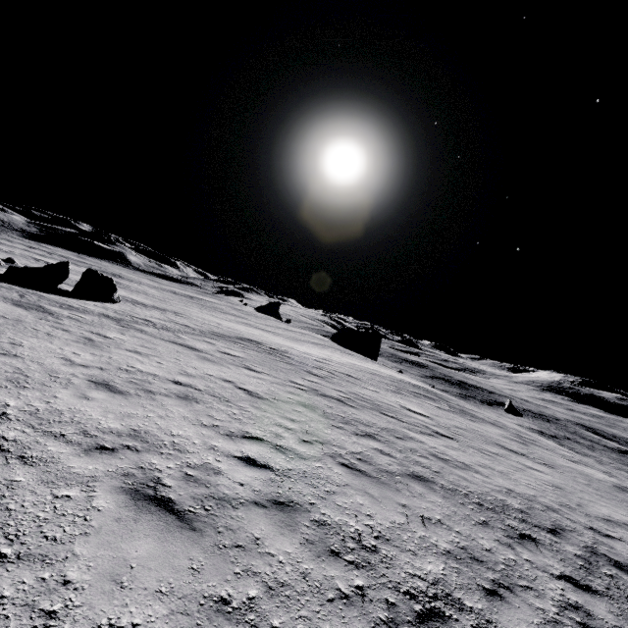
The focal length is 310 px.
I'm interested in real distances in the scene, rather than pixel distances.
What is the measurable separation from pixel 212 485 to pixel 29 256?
60.5 metres

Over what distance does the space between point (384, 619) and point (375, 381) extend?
64.1 feet

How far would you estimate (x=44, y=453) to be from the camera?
13.6 ft

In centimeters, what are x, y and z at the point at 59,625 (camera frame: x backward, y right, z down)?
(-236, -192, 234)

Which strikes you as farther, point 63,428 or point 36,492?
point 63,428

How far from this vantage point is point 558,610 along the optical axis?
440cm

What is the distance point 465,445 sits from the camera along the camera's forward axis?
12.2 m

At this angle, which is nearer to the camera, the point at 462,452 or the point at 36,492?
the point at 36,492

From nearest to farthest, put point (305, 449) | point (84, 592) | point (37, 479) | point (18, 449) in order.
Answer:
point (84, 592) < point (37, 479) < point (18, 449) < point (305, 449)

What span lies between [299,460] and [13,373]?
590cm

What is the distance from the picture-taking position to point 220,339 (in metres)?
20.7

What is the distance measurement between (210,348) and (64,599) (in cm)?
1331

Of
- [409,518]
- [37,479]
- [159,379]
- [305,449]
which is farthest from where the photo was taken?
[159,379]

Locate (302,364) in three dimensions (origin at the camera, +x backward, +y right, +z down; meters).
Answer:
(-19.36, -0.70, 3.12)

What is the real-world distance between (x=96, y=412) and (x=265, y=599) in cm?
440

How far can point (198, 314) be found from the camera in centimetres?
3941

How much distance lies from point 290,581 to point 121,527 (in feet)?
6.30

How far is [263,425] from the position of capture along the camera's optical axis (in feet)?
24.8

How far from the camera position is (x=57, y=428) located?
4.81 m

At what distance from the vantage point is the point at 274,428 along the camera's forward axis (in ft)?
24.9

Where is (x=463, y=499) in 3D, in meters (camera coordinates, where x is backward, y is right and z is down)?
(-7.00, 3.34, 4.15)

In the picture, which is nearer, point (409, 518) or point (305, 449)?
point (409, 518)

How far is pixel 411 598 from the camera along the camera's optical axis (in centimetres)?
373
